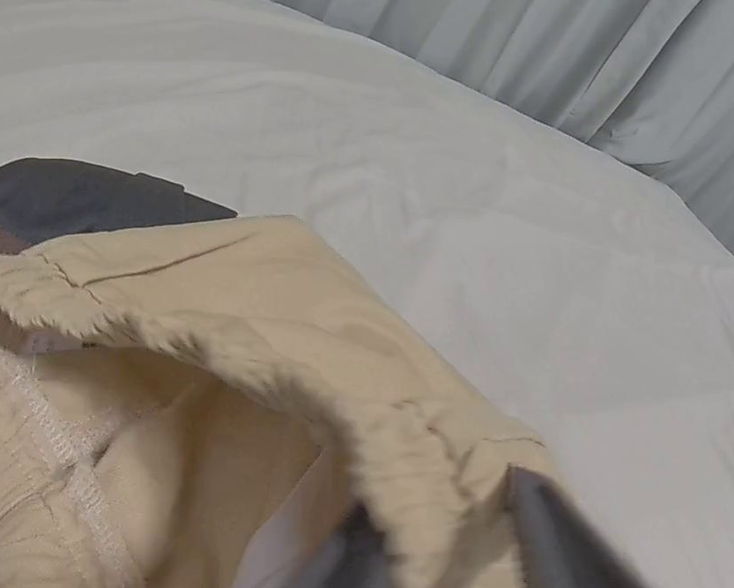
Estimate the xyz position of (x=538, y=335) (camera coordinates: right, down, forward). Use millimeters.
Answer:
(152, 39, 390)

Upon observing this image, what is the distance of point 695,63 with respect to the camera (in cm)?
105.9

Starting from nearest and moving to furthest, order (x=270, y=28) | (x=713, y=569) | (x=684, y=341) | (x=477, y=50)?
(x=713, y=569) < (x=684, y=341) < (x=270, y=28) < (x=477, y=50)

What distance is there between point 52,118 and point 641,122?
4.917ft

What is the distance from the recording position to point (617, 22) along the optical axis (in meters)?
1.01

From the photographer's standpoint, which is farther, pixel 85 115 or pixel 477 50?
pixel 477 50

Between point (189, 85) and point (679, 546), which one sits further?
point (189, 85)

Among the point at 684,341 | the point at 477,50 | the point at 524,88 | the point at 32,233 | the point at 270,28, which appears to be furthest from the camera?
the point at 524,88

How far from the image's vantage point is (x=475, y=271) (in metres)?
0.42

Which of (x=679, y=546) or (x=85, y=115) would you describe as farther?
(x=85, y=115)

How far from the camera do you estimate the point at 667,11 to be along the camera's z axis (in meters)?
0.93

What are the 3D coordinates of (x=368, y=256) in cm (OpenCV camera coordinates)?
(0.1, -3.0, 37.2)

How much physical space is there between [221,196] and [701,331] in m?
0.65

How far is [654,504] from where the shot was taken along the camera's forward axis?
0.29m

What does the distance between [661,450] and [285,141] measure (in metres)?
0.46

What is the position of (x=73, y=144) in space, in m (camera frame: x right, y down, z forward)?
(-0.222, -0.104, 0.307)

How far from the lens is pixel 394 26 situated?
1.01 metres

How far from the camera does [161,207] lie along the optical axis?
243 millimetres

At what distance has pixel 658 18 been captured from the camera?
0.95 meters

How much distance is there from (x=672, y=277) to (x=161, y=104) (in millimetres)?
783

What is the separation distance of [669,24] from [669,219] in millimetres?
571

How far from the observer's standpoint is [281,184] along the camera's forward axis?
392 mm

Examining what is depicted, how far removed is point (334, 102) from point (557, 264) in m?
0.36
